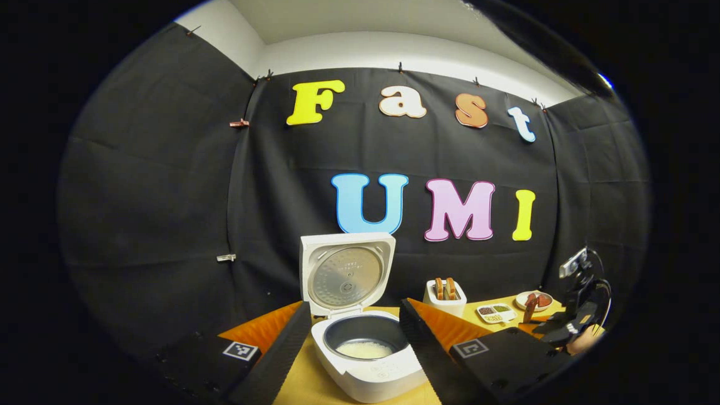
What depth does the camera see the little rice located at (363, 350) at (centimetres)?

39.2 cm.

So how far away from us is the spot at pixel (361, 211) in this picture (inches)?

34.1 in.

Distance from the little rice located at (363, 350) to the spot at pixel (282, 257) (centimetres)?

62.8 cm.

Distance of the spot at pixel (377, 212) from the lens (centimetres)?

86.4 cm.

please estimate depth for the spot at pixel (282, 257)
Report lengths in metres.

0.868 m.

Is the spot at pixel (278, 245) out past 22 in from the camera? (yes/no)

Yes.

